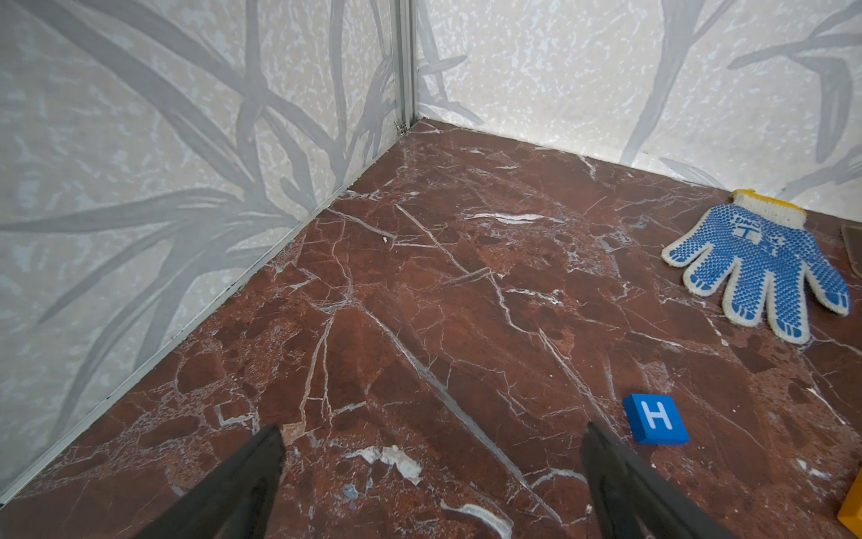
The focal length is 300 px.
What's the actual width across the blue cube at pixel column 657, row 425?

3.5 cm

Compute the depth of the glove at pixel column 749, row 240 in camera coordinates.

Somewhere near 34.5 cm.

